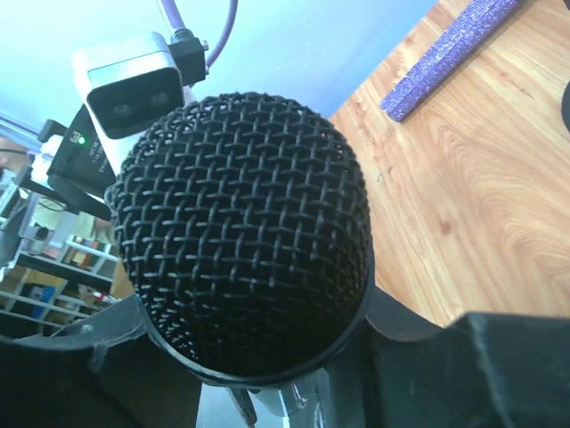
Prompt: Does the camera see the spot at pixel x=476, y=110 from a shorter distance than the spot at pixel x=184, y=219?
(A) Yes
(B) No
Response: B

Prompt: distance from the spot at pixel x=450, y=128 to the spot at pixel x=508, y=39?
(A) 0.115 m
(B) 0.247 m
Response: A

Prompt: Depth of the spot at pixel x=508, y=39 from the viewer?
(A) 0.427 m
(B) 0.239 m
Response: A

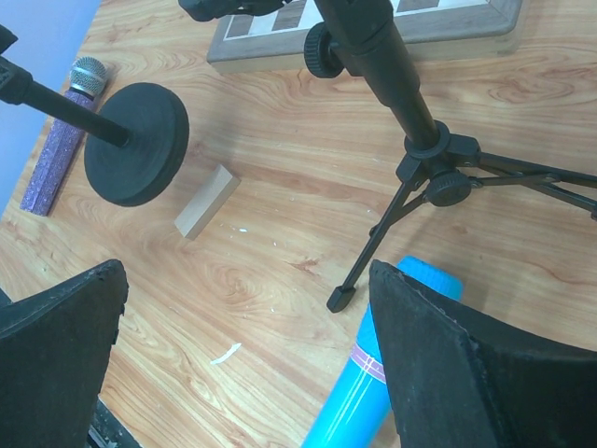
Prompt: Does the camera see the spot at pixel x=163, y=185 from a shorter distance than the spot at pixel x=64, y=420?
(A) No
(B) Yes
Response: A

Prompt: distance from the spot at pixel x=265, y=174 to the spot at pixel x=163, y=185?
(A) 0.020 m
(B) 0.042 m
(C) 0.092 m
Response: C

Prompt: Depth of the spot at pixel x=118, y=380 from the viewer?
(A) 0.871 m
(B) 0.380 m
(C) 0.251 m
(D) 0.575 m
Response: B

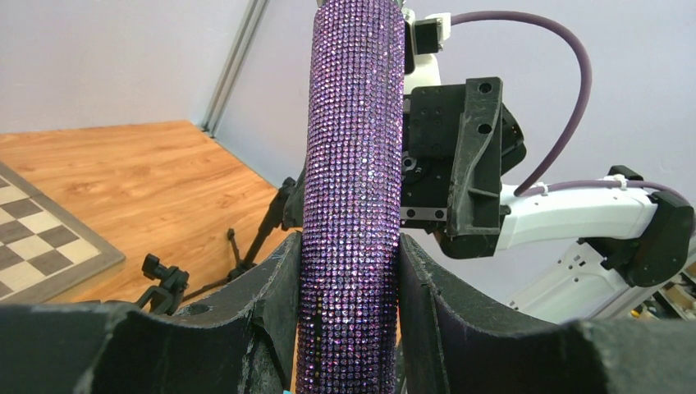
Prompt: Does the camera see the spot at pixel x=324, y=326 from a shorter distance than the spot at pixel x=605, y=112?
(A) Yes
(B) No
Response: A

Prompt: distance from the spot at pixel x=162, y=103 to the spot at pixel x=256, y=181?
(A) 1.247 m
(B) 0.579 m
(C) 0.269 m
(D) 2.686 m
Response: C

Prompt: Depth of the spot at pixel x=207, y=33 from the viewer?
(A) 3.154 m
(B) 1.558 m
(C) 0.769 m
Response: C

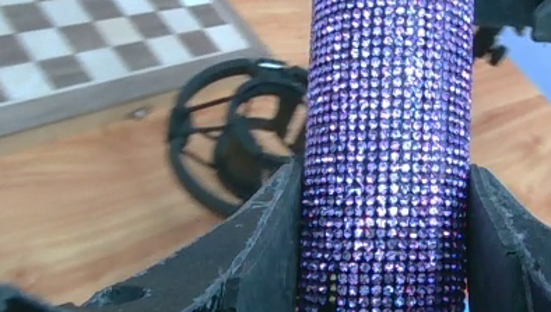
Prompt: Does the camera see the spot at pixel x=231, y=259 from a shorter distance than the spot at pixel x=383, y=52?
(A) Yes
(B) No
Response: A

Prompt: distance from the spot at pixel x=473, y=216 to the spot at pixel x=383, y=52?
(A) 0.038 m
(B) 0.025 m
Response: A

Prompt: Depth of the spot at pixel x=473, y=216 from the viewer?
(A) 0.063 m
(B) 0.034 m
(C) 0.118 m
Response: C

